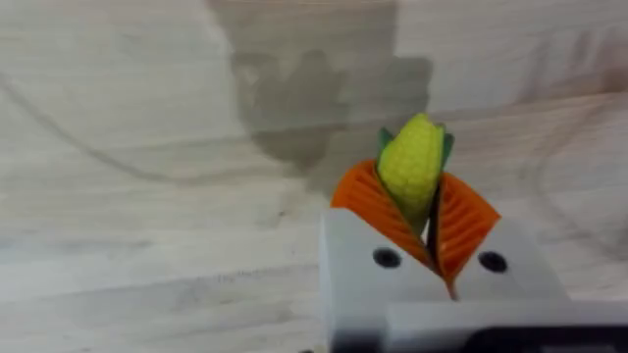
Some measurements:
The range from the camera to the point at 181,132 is 22 centimeters.
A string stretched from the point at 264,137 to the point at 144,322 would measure 21 centimeters.
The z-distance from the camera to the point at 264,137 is 23 centimeters.
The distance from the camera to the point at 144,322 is 32 centimeters.
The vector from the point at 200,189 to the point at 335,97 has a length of 11 centimeters.
